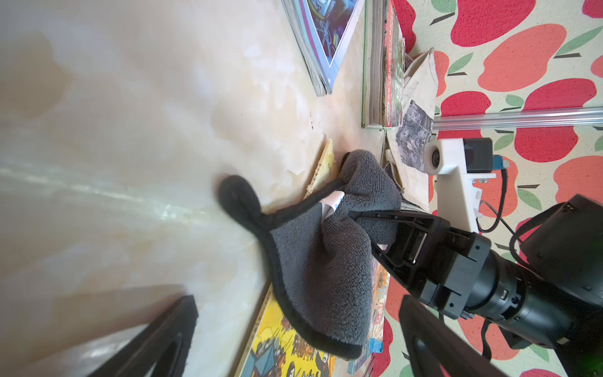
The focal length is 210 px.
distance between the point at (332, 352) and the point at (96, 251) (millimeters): 133
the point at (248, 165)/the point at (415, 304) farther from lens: point at (248, 165)
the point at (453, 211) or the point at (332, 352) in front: point at (332, 352)
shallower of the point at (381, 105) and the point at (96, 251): point at (96, 251)
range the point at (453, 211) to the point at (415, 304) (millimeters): 136
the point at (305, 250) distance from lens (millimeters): 162
